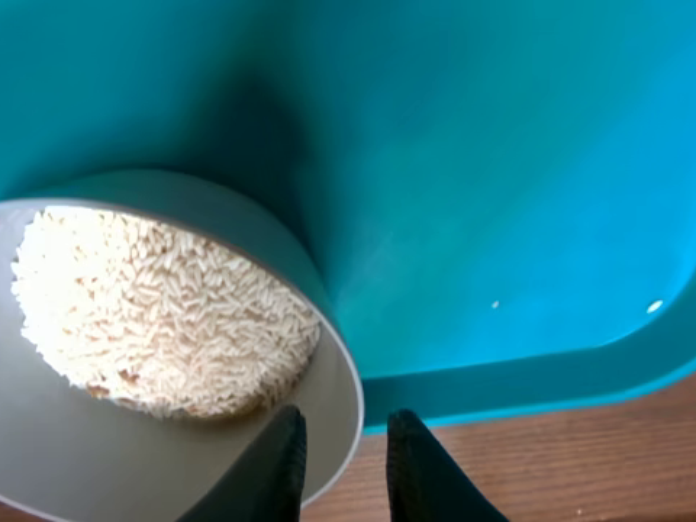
**which one closer to camera, point (5, 57) or point (490, 493)?
(A) point (5, 57) (B) point (490, 493)**
(A) point (5, 57)

**Need depth of point (477, 373) from the camera.
(A) 12.5 in (B) 6.9 in**
(B) 6.9 in

**What's the z-distance of point (560, 437) from the camera?
(A) 8.0 in (B) 4.2 in**
(A) 8.0 in

**Figure out whether point (579, 105) or point (154, 445) is nearer the camera.
(A) point (579, 105) (B) point (154, 445)**
(A) point (579, 105)

**What's the z-distance of point (395, 48) from the camera?
(A) 4.7 in (B) 7.8 in**
(A) 4.7 in

